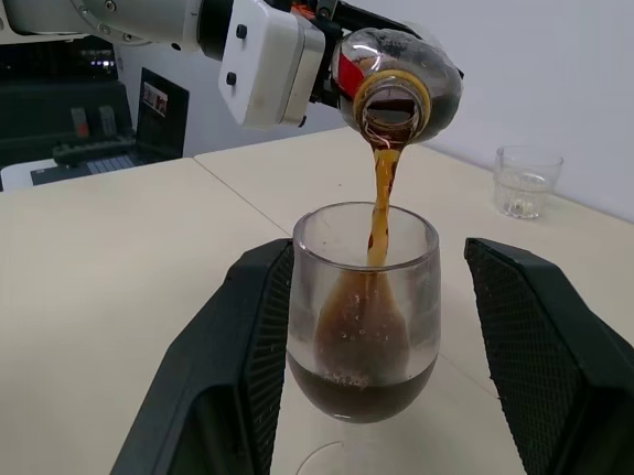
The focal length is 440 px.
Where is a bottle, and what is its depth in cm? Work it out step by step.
Location: (399, 84)
Edges: (337, 88), (462, 88)
Span in the image = 462 - 337 = 125 px
True span ~ 5.2 cm
Distance from the camera = focal length * true span / span in the image = 440 * 5.2 / 125 = 18.3 cm
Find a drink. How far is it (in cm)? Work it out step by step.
Location: (350, 400)
Edges: (301, 387), (420, 392)
Span in the image = sqrt((420 - 301)**2 + (392 - 387)**2) = 119 px
True span ~ 4.9 cm
Distance from the camera = focal length * true span / span in the image = 440 * 4.9 / 119 = 18.1 cm
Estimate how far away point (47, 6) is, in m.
0.217
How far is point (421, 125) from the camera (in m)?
0.170
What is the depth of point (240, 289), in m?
0.073
